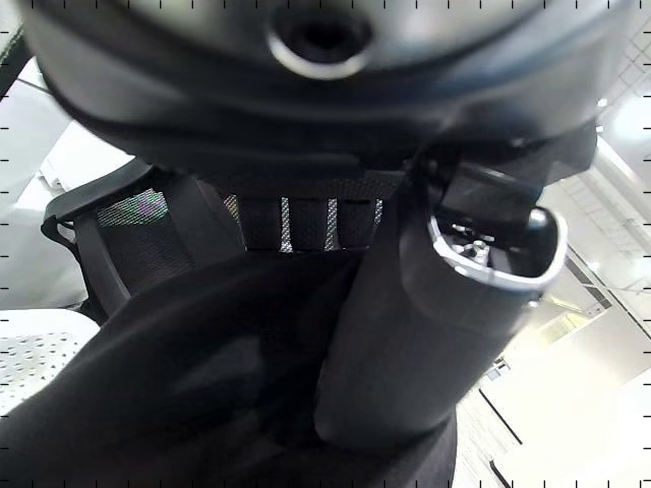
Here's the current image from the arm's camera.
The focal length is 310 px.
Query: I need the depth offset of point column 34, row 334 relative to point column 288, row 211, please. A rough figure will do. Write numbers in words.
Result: thirteen centimetres
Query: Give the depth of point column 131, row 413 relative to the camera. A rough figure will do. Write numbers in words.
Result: eight centimetres
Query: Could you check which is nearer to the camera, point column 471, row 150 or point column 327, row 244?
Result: point column 471, row 150
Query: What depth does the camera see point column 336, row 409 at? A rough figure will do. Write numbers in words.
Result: eight centimetres
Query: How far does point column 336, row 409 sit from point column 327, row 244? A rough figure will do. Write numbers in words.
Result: six centimetres
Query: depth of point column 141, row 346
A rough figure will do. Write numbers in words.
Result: nine centimetres
